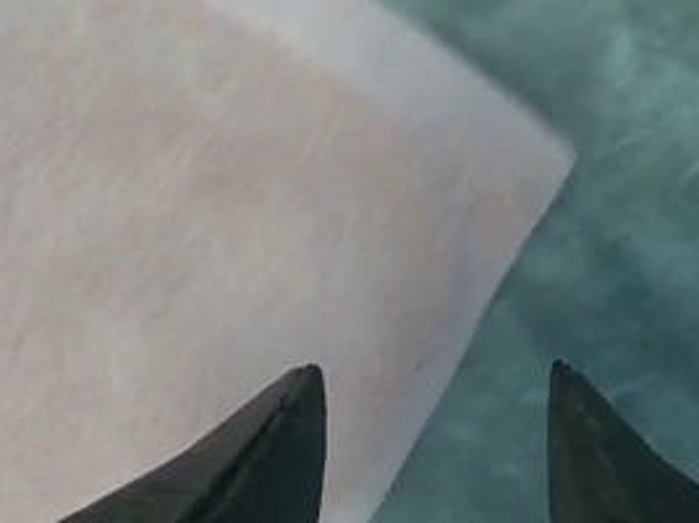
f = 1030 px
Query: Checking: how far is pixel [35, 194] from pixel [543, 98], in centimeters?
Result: 8.8
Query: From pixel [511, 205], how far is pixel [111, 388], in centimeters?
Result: 7.8
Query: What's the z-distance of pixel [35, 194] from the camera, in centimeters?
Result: 17.6
